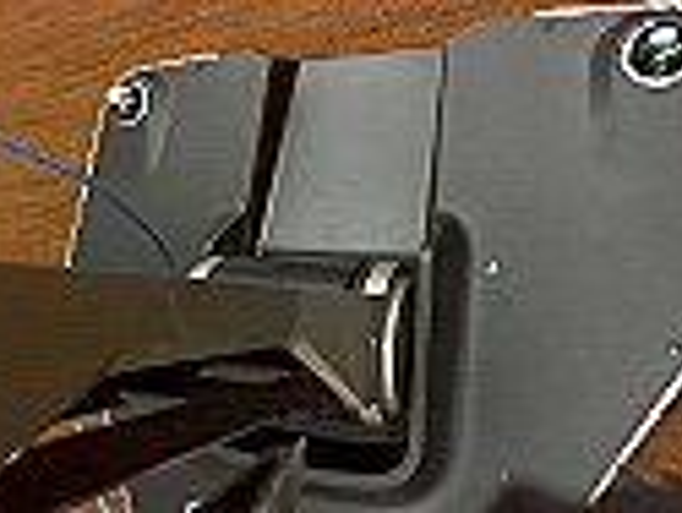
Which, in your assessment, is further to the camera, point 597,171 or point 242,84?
point 242,84

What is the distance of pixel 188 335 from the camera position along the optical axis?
189mm

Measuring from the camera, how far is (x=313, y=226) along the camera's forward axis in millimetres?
497

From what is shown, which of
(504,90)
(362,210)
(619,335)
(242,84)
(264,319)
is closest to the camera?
(264,319)

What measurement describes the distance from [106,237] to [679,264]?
1.833 feet

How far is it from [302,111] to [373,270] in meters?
0.271

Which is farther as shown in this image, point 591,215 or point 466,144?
point 466,144

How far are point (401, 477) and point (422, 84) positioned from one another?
371 millimetres

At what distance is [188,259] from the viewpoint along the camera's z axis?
514 mm

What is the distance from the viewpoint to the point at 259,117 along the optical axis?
52.2cm

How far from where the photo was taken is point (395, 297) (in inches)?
13.24

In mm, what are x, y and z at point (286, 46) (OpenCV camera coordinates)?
(-68, -268, 634)

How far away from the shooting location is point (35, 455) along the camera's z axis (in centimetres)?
17.1

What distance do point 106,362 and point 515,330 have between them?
0.306 m

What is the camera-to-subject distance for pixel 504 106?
42.5 cm

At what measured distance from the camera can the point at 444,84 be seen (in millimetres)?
450

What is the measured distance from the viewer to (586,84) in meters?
0.402

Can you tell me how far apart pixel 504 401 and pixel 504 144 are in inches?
8.45

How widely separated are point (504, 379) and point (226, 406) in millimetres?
235

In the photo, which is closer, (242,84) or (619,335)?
(619,335)

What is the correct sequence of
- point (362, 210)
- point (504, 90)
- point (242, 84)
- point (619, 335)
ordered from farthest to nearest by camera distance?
point (242, 84) → point (362, 210) → point (504, 90) → point (619, 335)

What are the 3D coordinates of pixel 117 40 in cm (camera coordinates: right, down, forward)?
(-39.3, -38.3, 90.7)

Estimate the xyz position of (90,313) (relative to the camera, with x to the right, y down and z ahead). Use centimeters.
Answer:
(-7.6, 1.8, 15.8)
